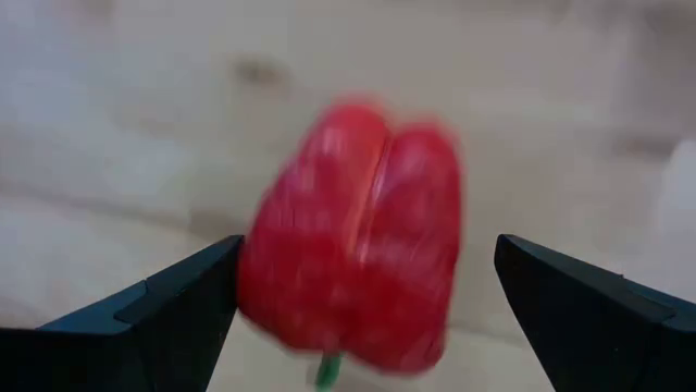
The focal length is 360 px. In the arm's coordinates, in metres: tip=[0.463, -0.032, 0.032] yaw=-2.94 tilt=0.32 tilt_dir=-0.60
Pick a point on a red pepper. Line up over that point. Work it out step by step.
Red pepper: at (351, 249)
Spot straight below the gripper: (381, 257)
Gap right in the image: about -0.006 m
Gap up in the image: about 0.007 m
Image right, in the arm's axes = (cos(yaw), sin(yaw)) = (cos(-2.94), sin(-2.94)) = (-0.980, -0.200)
Image up, in the arm's axes = (-sin(yaw), cos(yaw)) = (0.200, -0.980)
Move = gap right * image right + gap up * image up = -0.006 * (-0.980, -0.200) + 0.007 * (0.200, -0.980) = (0.007, -0.006) m
Goal = tip + move = (0.463, -0.032) + (0.007, -0.006) = (0.470, -0.038) m
Distance to move = sqrt(0.007^2 + (-0.006)^2) = 0.009 m
Already lined up (within 0.02 m)? 0.009 < 0.02, so yes
